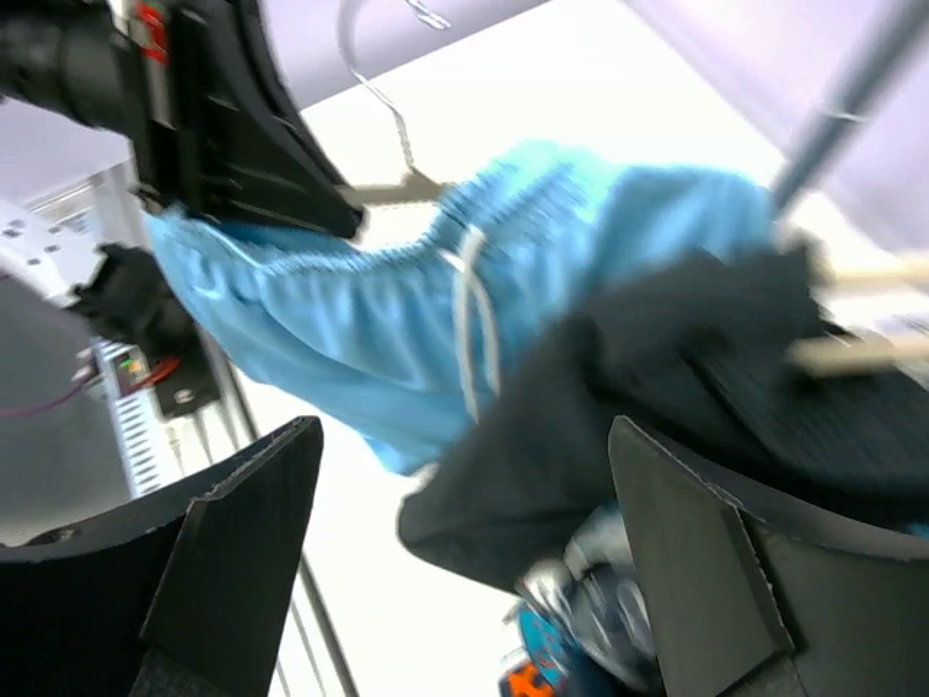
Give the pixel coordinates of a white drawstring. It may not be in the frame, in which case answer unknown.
x=462, y=315

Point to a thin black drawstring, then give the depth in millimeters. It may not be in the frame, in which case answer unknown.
unknown

